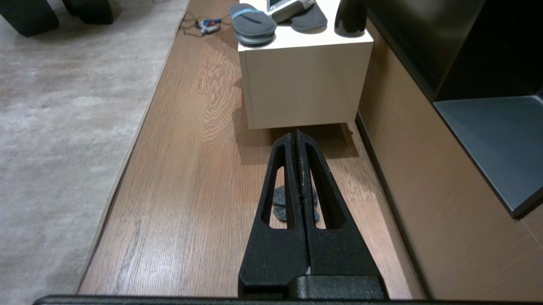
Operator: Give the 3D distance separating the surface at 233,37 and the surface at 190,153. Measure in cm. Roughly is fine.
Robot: 94
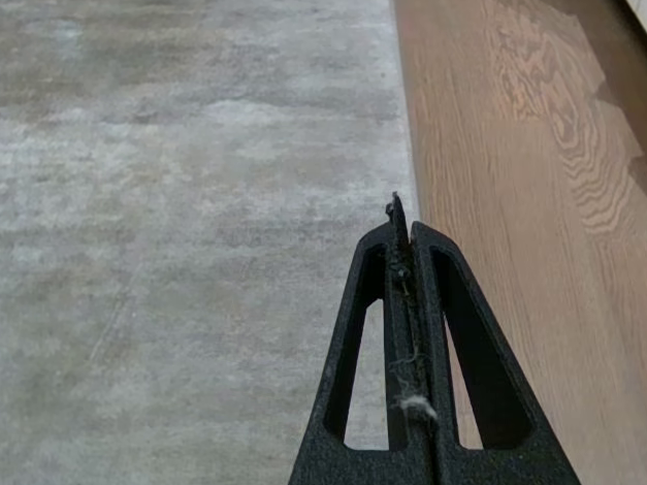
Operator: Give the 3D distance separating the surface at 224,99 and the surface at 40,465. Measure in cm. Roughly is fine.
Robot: 75
